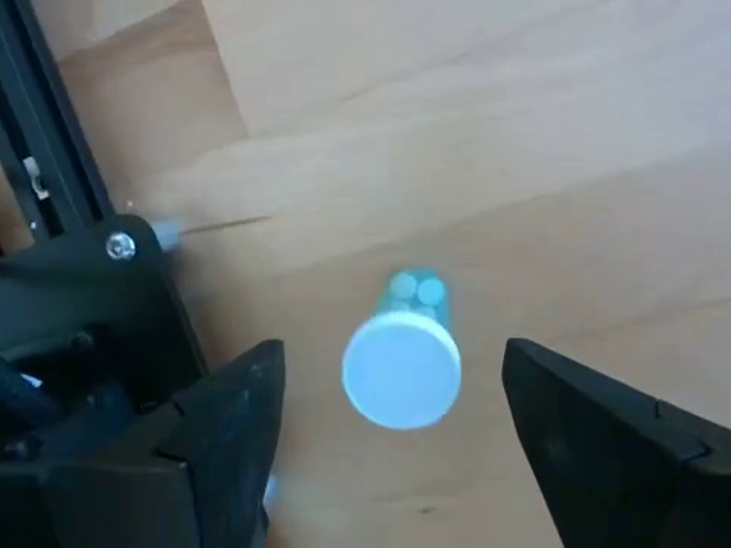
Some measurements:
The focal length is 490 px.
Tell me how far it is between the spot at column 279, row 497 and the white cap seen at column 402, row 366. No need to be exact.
Best guess: 0.12 m.

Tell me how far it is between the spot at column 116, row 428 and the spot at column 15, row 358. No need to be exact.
Best guess: 0.04 m.

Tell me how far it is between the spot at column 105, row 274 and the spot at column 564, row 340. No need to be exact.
Best guess: 0.15 m.

